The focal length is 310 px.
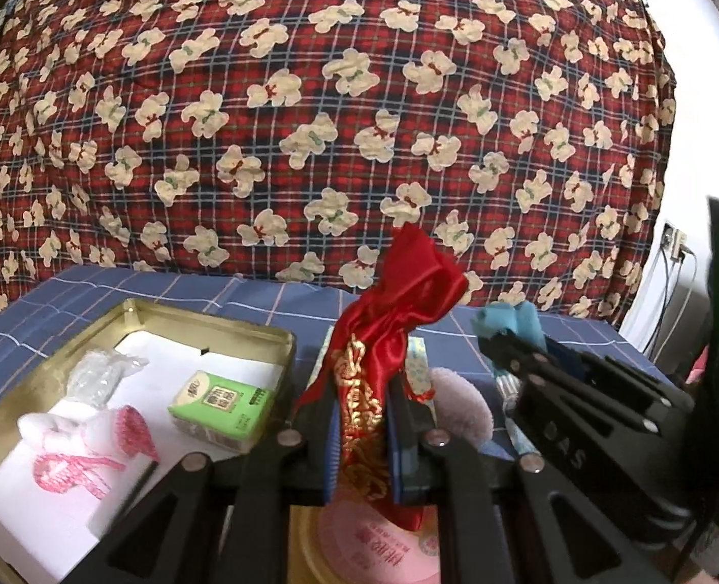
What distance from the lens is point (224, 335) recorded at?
270 millimetres

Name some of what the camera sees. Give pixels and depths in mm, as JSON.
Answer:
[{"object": "gold tin", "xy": [251, 334], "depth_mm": 264}, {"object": "red satin pouch", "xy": [392, 318], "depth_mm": 101}]

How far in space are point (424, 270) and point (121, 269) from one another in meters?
0.55

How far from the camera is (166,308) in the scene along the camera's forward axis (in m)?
0.27

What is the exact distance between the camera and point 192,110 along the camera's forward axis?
13.09 inches

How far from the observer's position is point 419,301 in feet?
0.32

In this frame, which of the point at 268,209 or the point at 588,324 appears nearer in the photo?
the point at 268,209

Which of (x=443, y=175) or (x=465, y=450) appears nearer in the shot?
(x=465, y=450)

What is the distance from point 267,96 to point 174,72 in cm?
15.6

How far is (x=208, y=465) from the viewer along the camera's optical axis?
61 millimetres

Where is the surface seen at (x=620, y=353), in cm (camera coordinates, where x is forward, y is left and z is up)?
(42.4, -49.4, -11.4)

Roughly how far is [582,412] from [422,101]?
1.386 ft

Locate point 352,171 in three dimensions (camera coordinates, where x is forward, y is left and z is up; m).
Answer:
(0.407, 0.010, 0.166)

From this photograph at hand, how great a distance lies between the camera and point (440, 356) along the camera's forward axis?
35.9 centimetres

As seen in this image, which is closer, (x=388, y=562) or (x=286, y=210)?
(x=388, y=562)

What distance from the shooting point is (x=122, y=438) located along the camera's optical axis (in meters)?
0.12

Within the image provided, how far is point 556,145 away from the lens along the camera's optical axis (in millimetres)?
421

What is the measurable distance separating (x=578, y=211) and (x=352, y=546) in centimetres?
60.4
